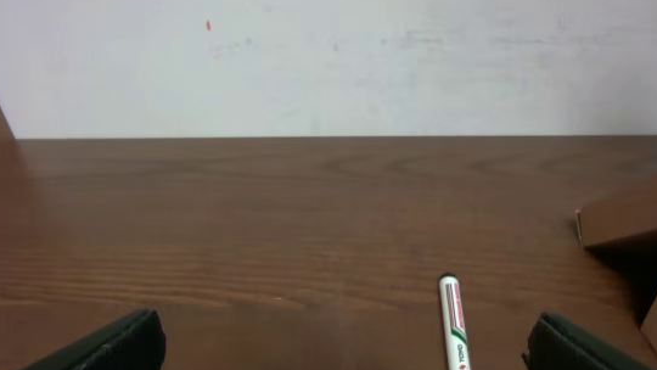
Pick the nearer of the surface at (183, 143) and the surface at (107, 284).
the surface at (107, 284)
